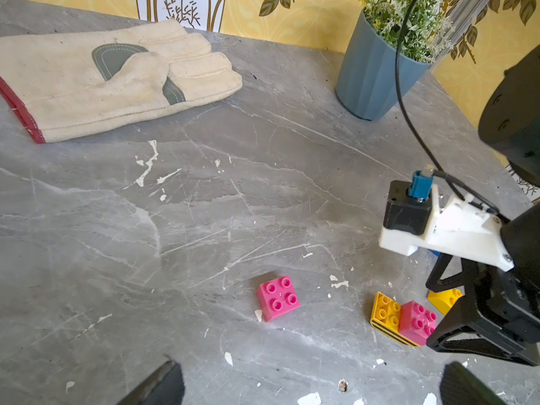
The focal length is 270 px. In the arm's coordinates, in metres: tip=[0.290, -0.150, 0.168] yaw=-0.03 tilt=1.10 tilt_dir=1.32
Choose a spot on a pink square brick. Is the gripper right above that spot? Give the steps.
Pink square brick: pixel (275, 293)
Where the gripper would land: (231, 398)
Error right in the picture ≈ 0.026 m
Error up in the picture ≈ 0.080 m
Picture right, in the arm's axes = (cos(yaw), sin(yaw)) = (cos(-0.03), sin(-0.03)) = (1.000, -0.030)
Picture up, in the arm's axes = (-sin(yaw), cos(yaw)) = (0.030, 1.000)
Move = error right × picture right + error up × picture up = 0.026 × (1.000, -0.030) + 0.080 × (0.030, 1.000) = (0.028, 0.079) m
New position = tip + move = (0.290, -0.150) + (0.028, 0.079) = (0.318, -0.071) m
Distance to move = √(0.028² + 0.079²) = 0.084 m
Lined up (within 0.02 m)? 0.084 ≥ 0.02, so no
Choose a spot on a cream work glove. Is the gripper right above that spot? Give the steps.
Cream work glove: pixel (81, 84)
Where the gripper would land: (231, 398)
Error right in the picture ≈ -0.200 m
Error up in the picture ≈ 0.263 m
Picture right, in the arm's axes = (cos(yaw), sin(yaw)) = (cos(-0.03), sin(-0.03)) = (1.000, -0.030)
Picture up, in the arm's axes = (-sin(yaw), cos(yaw)) = (0.030, 1.000)
Move = error right × picture right + error up × picture up = -0.200 × (1.000, -0.030) + 0.263 × (0.030, 1.000) = (-0.192, 0.269) m
New position = tip + move = (0.290, -0.150) + (-0.192, 0.269) = (0.098, 0.119) m
Distance to move = √((-0.192)² + 0.269²) = 0.330 m
Lined up (within 0.02 m)? 0.330 ≥ 0.02, so no
